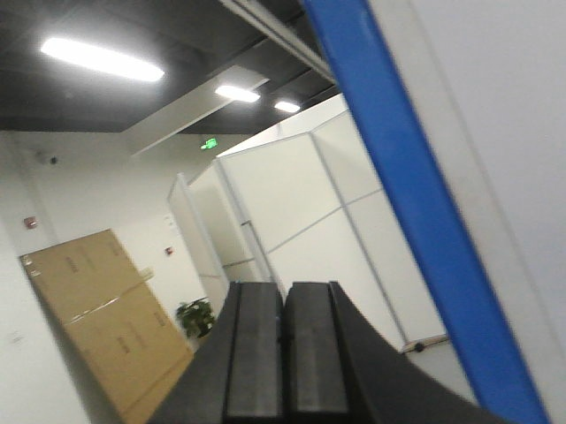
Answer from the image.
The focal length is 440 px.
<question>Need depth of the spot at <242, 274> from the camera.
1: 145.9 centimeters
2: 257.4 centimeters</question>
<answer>2</answer>
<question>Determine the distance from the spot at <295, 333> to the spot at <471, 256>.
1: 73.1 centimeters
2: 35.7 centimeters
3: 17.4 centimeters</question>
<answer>2</answer>
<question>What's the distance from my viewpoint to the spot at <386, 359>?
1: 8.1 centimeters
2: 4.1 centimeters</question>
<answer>1</answer>
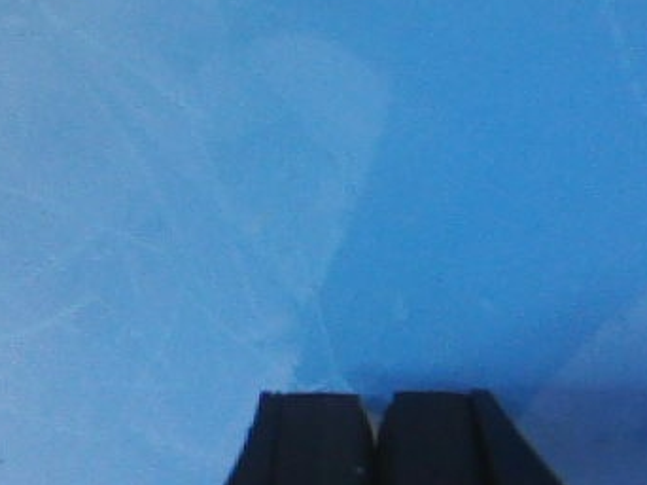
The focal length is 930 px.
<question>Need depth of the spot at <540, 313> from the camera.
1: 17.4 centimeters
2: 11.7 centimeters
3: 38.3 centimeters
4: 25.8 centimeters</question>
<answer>2</answer>
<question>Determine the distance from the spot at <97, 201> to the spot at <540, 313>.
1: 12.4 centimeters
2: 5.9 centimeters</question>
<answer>2</answer>
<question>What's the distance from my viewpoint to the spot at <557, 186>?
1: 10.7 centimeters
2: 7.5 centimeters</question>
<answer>1</answer>
